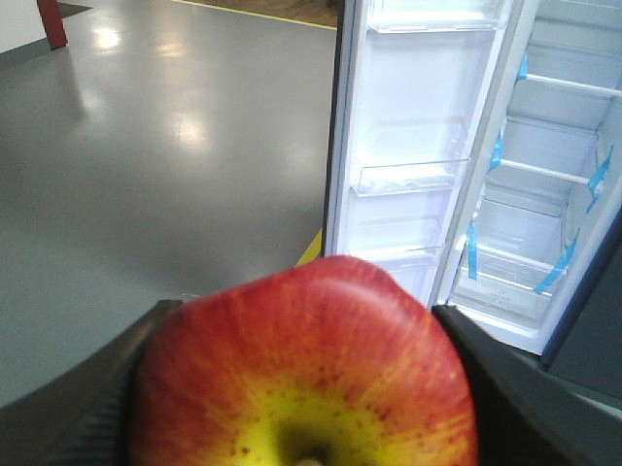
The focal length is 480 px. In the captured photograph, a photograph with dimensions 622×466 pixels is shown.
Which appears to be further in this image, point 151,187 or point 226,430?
point 151,187

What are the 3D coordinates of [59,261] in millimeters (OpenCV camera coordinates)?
(-961, 169, 1869)

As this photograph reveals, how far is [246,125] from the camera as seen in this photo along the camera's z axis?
280.4 centimetres

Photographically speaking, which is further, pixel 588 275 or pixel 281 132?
pixel 281 132

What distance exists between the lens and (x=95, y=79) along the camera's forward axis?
3.241 m

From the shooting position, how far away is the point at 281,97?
3.120m

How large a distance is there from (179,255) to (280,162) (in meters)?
0.813

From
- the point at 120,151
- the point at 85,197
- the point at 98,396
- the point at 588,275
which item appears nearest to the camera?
the point at 98,396

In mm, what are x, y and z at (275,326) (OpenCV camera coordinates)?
(-6, 19, 84)

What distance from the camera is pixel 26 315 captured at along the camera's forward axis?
166.1 centimetres

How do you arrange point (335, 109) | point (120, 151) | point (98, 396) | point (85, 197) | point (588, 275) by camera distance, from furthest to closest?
point (120, 151), point (85, 197), point (588, 275), point (335, 109), point (98, 396)

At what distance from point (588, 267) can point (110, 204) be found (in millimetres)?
1867

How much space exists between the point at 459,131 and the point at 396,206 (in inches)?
9.46

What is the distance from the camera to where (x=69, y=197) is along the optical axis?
2.194 m

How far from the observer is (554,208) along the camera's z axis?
1.683 m

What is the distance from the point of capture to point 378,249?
1.327 meters

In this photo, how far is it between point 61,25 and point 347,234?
3376 millimetres

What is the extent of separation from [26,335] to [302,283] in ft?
5.921

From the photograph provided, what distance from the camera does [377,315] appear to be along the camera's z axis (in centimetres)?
8.7

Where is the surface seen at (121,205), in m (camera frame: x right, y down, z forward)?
(-0.837, -0.056, 2.161)

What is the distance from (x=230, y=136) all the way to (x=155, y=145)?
40.3cm

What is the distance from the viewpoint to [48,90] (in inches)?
120.57
